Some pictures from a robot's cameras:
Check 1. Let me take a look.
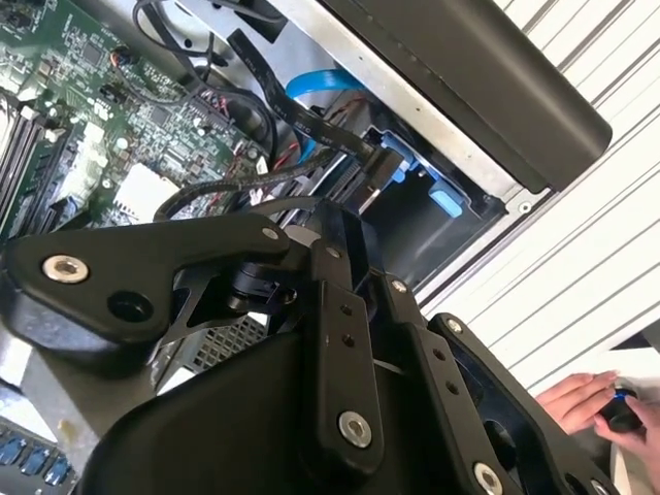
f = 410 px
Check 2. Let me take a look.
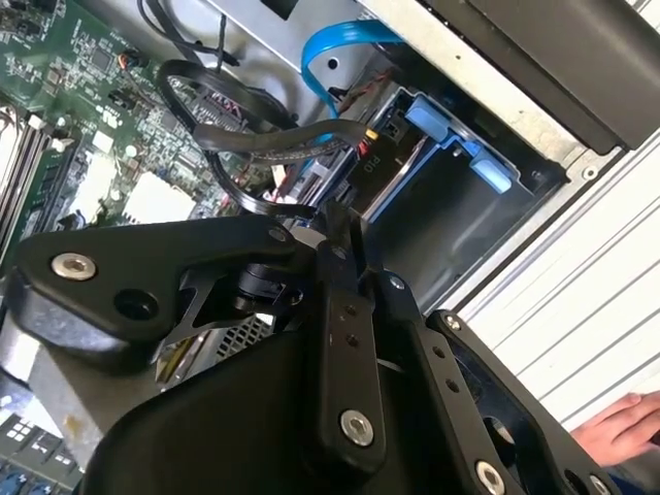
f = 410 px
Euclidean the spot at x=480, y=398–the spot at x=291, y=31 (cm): 17.5
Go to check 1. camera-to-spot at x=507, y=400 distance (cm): 9.7
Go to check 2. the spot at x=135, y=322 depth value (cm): 6.8
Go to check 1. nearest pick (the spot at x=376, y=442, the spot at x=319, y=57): spot at x=376, y=442
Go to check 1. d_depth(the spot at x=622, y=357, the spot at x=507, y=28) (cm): 37.6
